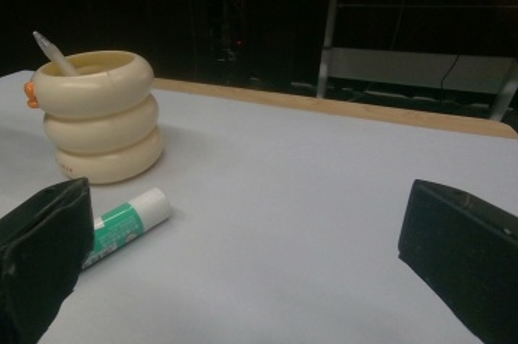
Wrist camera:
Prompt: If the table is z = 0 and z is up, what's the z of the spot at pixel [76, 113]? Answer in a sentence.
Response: It's 7.4 centimetres up.

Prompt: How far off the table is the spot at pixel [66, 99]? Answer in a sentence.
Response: It's 8.6 centimetres up.

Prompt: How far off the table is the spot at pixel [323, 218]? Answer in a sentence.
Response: It's 0.0 centimetres up.

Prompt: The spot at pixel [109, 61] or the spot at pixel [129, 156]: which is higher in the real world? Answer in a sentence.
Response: It's the spot at pixel [109, 61].

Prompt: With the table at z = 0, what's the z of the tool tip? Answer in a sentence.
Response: I'd estimate 9.8 centimetres.

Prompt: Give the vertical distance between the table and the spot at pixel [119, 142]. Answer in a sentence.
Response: Its height is 4.3 centimetres.

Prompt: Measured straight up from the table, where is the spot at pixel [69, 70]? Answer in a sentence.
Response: Its height is 9.1 centimetres.

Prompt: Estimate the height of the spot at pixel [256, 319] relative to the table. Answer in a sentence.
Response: It's 0.0 centimetres up.

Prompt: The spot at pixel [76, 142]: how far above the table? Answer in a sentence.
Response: It's 4.9 centimetres up.

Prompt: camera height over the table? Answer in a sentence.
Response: It's 16.7 centimetres up.

